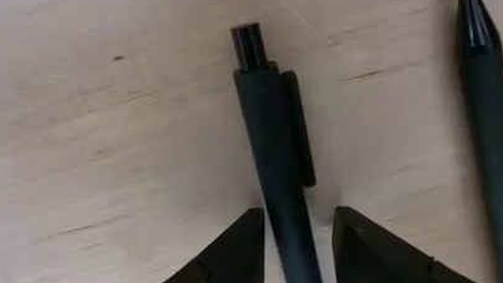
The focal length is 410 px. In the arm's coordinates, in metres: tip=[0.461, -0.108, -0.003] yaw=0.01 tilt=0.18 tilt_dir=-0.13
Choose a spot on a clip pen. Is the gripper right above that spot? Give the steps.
Clip pen: at (278, 213)
Spot straight below the gripper: (288, 225)
Offset right in the picture ≈ -0.005 m
Offset up in the picture ≈ 0.008 m
Picture right, in the arm's axes = (cos(yaw), sin(yaw)) = (cos(0.01), sin(0.01)) = (1.000, 0.010)
Picture up, in the arm's axes = (-sin(yaw), cos(yaw)) = (-0.010, 1.000)
Move = offset right × picture right + offset up × picture up = -0.005 × (1.000, 0.010) + 0.008 × (-0.010, 1.000) = (-0.005, 0.008) m
New position = tip + move = (0.461, -0.108) + (-0.005, 0.008) = (0.456, -0.100) m
Length of the move = √((-0.005)² + 0.008²) = 0.009 m
Lined up (within 0.02 m)? 0.009 < 0.02, so yes
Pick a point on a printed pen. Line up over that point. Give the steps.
Printed pen: at (496, 139)
Spot straight below the gripper: (288, 225)
Offset right in the picture ≈ 0.051 m
Offset up in the picture ≈ 0.024 m
Picture right, in the arm's axes = (cos(yaw), sin(yaw)) = (cos(0.01), sin(0.01)) = (1.000, 0.010)
Picture up, in the arm's axes = (-sin(yaw), cos(yaw)) = (-0.010, 1.000)
Move = offset right × picture right + offset up × picture up = 0.051 × (1.000, 0.010) + 0.024 × (-0.010, 1.000) = (0.051, 0.025) m
New position = tip + move = (0.461, -0.108) + (0.051, 0.025) = (0.512, -0.083) m
Length of the move = √(0.051² + 0.025²) = 0.057 m
Lined up before moving (within 0.02 m)? 0.057 ≥ 0.02, so no
